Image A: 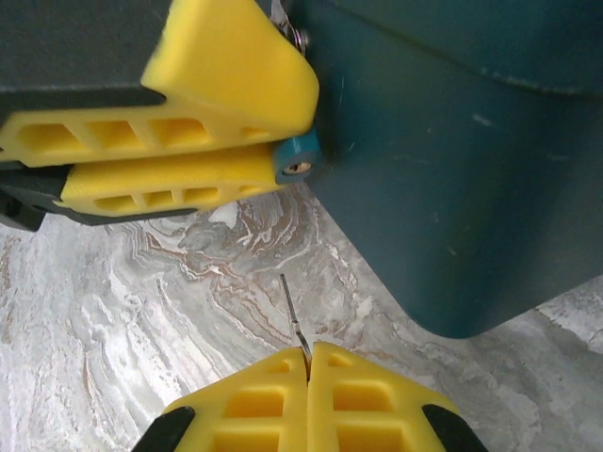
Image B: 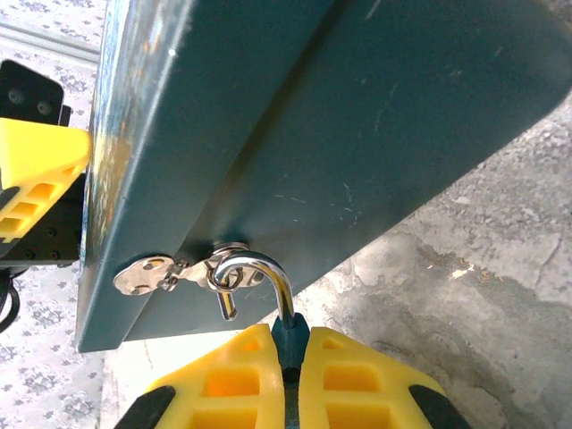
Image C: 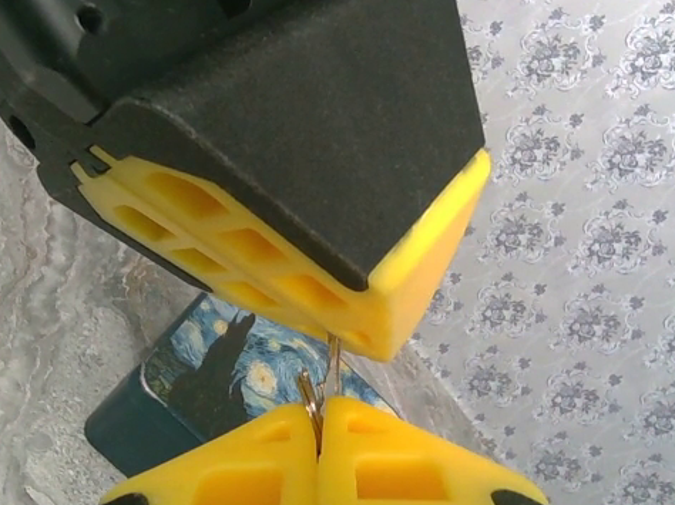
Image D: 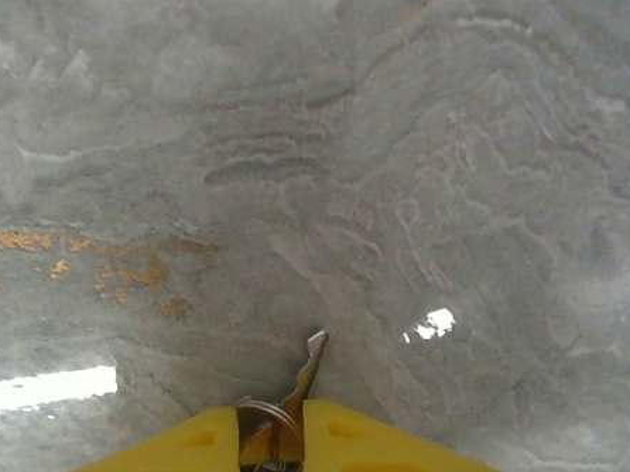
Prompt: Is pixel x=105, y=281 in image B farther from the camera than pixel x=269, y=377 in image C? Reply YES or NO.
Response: NO

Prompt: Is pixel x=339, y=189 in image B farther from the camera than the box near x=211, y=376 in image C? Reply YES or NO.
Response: NO

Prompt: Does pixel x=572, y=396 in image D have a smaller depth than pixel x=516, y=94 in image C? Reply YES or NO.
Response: YES

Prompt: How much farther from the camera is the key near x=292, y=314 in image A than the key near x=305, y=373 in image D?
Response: 6.5 centimeters

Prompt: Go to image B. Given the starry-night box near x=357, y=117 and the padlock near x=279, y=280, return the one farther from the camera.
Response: the padlock

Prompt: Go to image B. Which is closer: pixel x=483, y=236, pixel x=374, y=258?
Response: pixel x=483, y=236

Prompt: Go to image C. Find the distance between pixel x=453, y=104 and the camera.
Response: about 8.6 centimeters

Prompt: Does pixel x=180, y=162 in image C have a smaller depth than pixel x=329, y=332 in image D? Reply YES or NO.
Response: YES

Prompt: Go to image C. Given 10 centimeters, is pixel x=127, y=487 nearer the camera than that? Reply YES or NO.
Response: YES

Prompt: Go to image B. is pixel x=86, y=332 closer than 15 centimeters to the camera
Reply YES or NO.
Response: YES

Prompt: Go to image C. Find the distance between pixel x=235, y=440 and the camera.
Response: about 7.8 centimeters

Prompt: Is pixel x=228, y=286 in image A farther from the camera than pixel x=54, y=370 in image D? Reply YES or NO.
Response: YES

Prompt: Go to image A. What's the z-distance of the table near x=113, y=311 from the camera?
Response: about 20.9 centimeters

